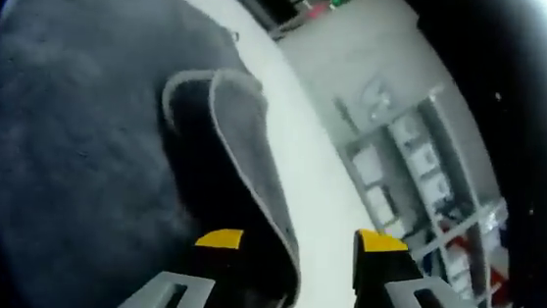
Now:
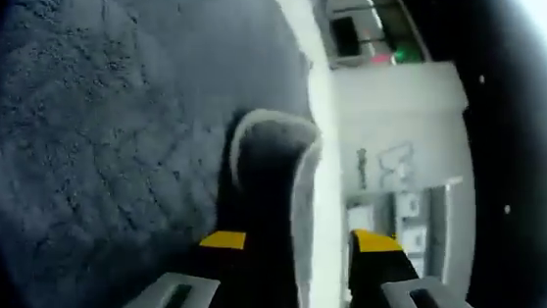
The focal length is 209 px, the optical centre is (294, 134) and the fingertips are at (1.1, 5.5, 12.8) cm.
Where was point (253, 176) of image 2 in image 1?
[194, 123]
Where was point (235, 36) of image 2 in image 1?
[146, 35]
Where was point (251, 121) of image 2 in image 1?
[174, 83]
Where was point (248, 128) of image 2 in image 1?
[174, 89]
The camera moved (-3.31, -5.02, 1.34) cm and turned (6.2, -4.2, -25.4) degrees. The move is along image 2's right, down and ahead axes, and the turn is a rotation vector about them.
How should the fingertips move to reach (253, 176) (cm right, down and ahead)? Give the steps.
In image 1: (194, 123)
Lens distortion: too large to triangulate
Depth ≈ 14.3 cm
Right of the camera ≈ -2.9 cm
Down from the camera ≈ 3.0 cm
From the fingertips = (right, down, depth) - fingertips = (-2.9, 3.0, 14.3) - (1.1, 5.5, 12.8) = (-4.0, -2.5, 1.5) cm
Is that point where the fingertips would close? no
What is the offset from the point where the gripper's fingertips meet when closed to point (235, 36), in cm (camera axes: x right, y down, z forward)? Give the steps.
In image 1: (146, 35)
Lens distortion: too large to triangulate
Depth ≈ 15.2 cm
Right of the camera ≈ -4.8 cm
Down from the camera ≈ -8.0 cm
From the fingertips = (right, down, depth) - fingertips = (-4.8, -8.0, 15.2) - (1.1, 5.5, 12.8) = (-5.9, -13.5, 2.4) cm
Is that point where the fingertips would close? no
